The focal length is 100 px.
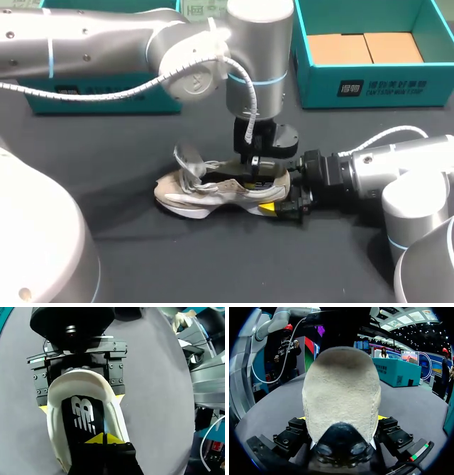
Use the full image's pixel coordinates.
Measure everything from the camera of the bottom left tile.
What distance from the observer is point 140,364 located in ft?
0.69

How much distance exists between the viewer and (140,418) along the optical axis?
19.8 cm

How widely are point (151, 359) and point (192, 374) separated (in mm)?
586

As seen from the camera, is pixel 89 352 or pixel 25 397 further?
pixel 25 397

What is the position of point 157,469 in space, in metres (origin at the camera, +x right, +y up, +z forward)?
(0.141, -0.235, 0.204)

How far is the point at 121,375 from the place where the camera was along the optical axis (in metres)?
0.13

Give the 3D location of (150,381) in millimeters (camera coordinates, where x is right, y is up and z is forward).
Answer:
(88, 23, 213)

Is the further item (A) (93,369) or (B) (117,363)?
(A) (93,369)

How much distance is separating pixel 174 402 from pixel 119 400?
0.615ft

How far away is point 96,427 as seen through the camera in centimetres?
12.7

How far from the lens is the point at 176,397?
0.772ft

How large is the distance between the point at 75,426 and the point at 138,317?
12.64 inches

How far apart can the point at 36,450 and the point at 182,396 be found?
1.335 feet

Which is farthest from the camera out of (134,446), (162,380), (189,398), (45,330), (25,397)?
(189,398)

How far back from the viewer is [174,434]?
0.23 metres

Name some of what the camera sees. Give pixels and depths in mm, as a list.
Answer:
- insole [86, 419]: 126 mm

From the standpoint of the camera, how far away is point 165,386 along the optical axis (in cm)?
22.5

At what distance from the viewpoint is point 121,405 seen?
0.19m
